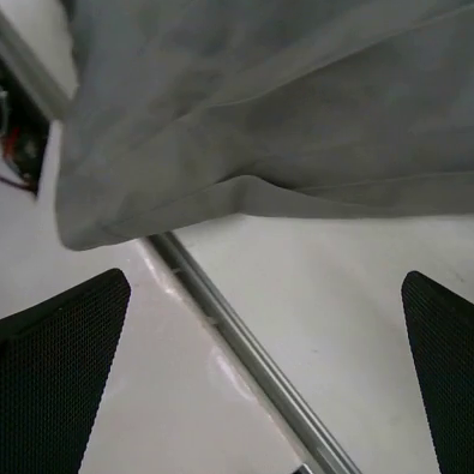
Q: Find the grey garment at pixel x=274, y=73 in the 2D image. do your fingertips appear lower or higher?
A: Lower
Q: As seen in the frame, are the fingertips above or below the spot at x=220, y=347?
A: Above
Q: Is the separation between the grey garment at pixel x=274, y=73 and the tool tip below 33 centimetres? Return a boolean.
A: True
